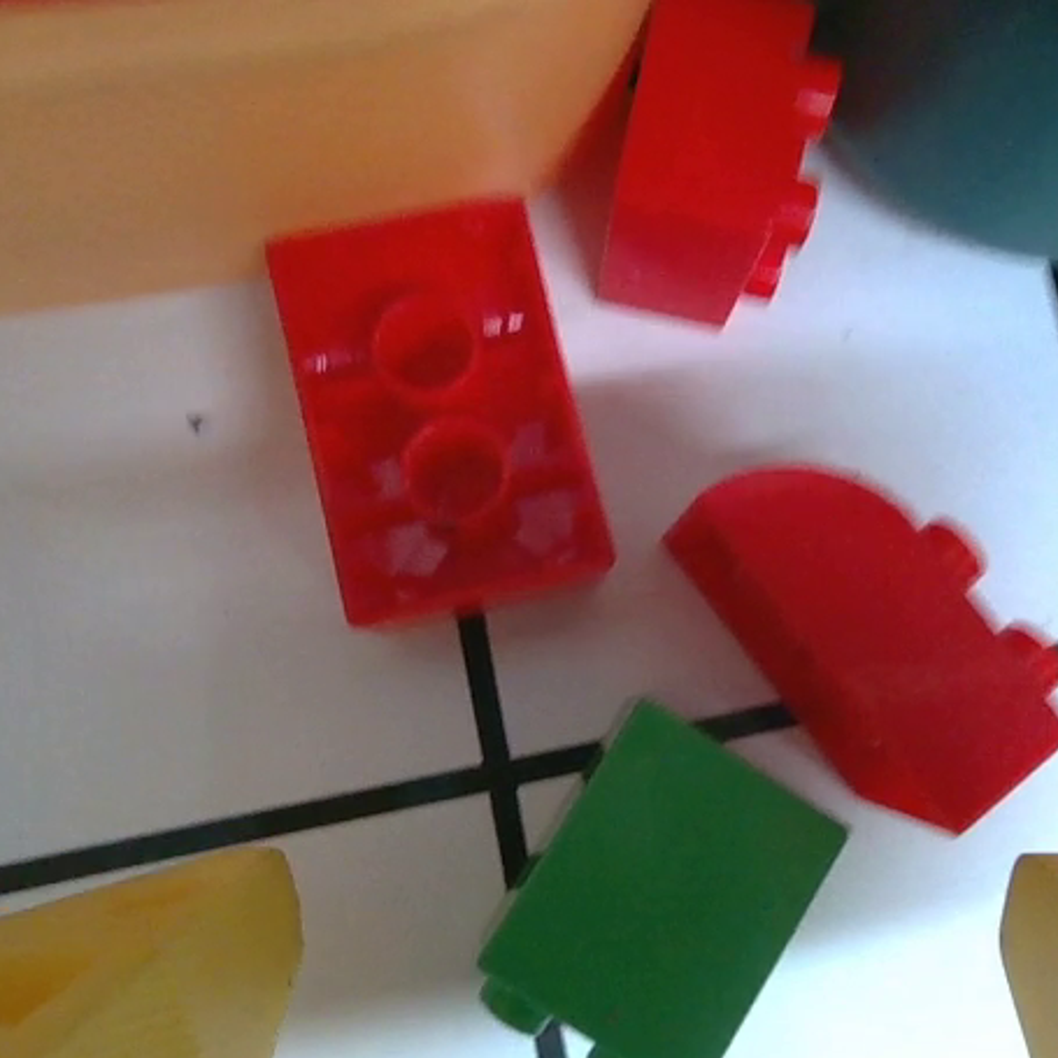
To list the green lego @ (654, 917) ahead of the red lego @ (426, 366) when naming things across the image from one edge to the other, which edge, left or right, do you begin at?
right

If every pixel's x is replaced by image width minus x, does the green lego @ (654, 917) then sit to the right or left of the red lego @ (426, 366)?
left

